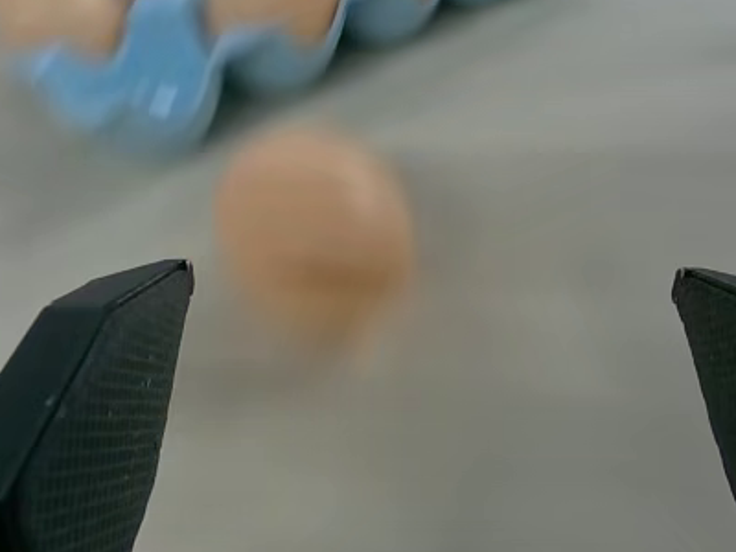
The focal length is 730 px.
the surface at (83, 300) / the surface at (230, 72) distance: 0.148 m
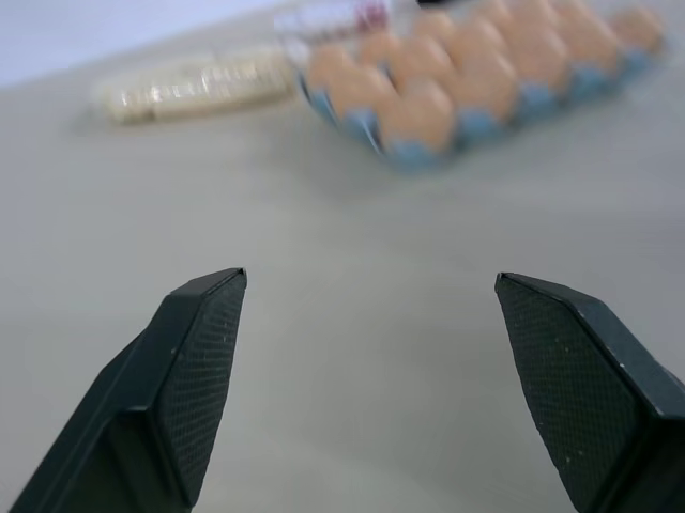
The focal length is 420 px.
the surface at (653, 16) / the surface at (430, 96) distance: 0.154 m
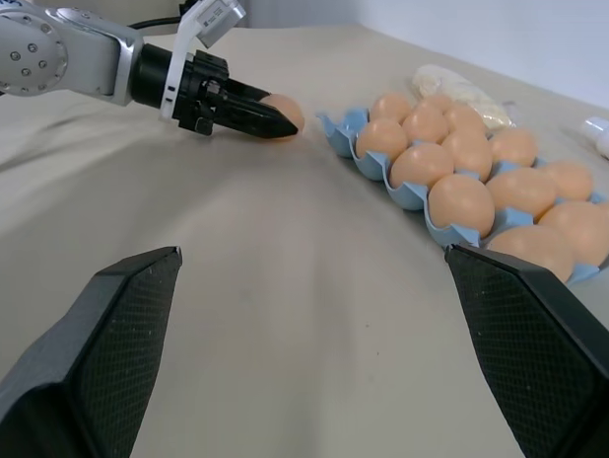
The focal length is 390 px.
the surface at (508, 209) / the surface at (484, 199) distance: 0.025 m
